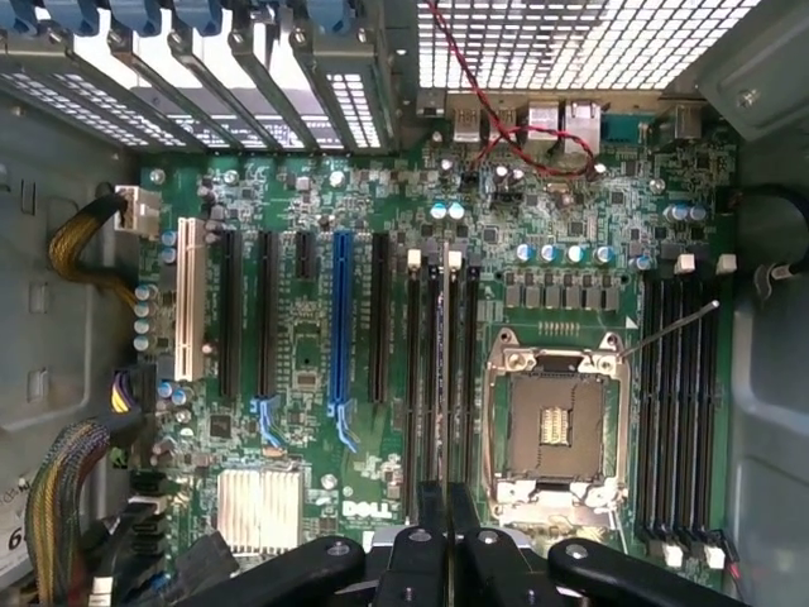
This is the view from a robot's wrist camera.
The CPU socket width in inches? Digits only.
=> 3.1
